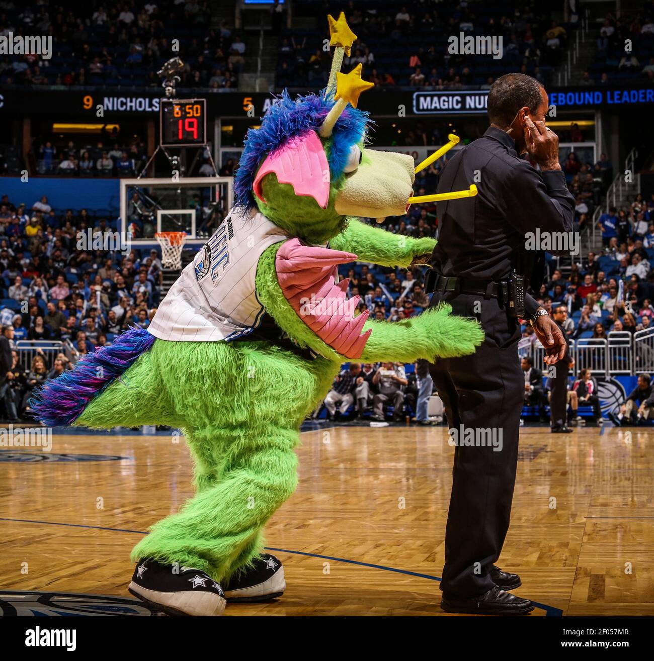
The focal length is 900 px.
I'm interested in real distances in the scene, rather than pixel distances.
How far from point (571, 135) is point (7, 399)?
13.8m

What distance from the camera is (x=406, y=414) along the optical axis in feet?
42.5

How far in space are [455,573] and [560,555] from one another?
106 cm

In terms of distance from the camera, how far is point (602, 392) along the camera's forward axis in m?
12.5

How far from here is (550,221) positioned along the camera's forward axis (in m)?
2.74

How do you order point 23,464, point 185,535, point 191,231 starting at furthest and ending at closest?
point 191,231, point 23,464, point 185,535

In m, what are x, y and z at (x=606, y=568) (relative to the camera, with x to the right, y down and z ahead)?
(1.08, 0.92, 3.47)

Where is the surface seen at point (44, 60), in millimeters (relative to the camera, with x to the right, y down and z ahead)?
(-6532, -6259, 20844)

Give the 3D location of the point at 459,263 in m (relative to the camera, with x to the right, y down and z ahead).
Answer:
(0.44, -0.22, 2.96)

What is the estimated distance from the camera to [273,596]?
3064mm

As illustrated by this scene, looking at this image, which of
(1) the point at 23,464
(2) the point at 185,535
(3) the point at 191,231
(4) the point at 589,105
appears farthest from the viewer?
(4) the point at 589,105

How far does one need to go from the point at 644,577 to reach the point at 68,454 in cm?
635

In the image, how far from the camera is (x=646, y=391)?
39.4 feet

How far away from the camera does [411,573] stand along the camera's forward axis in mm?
3418

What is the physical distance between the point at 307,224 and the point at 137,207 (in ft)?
42.0

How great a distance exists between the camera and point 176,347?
291 cm

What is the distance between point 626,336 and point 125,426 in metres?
10.8

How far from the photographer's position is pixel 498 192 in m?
2.87

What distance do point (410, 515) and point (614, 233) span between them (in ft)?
44.6

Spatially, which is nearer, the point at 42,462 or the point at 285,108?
the point at 285,108

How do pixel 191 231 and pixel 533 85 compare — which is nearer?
pixel 533 85

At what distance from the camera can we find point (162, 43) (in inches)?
839

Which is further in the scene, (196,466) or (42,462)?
(42,462)
